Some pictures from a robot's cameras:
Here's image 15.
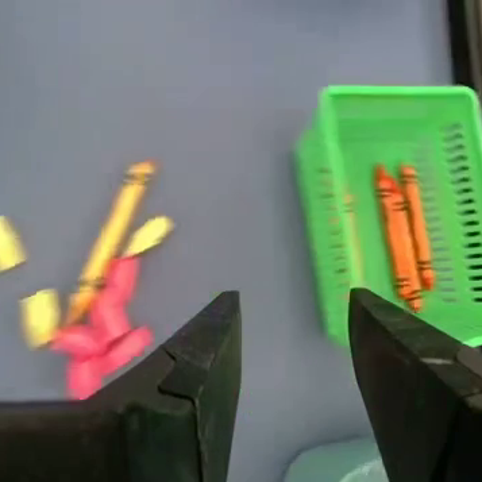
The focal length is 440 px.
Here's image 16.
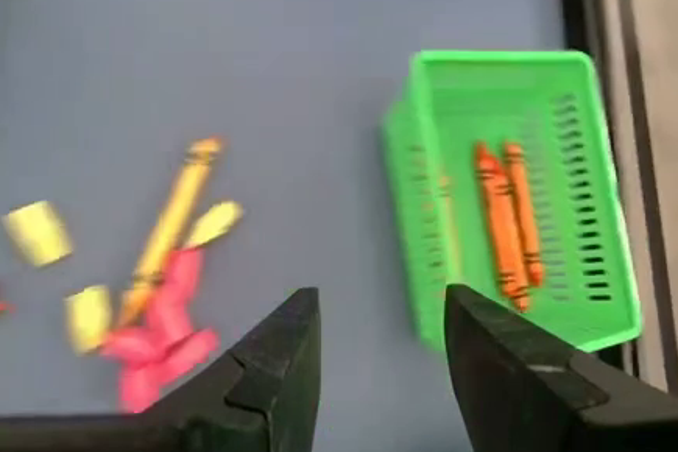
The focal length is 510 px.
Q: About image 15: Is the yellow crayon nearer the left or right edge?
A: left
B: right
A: A
